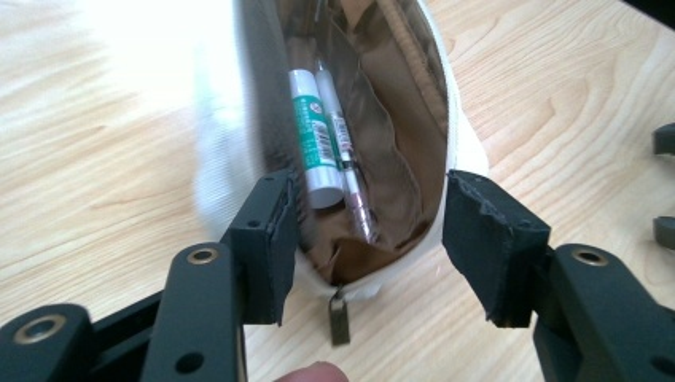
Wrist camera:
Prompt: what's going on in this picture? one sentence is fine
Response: a black gripper is positioned around an open white zip pouch with a brown lining, which holds a green and white tube and a pen on a light wooden surface.

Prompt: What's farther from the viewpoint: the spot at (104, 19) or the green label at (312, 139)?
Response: The spot at (104, 19)

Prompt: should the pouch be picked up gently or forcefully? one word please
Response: gently

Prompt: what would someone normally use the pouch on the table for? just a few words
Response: holding pens and stationery

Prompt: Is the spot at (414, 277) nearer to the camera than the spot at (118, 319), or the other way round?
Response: The spot at (118, 319)

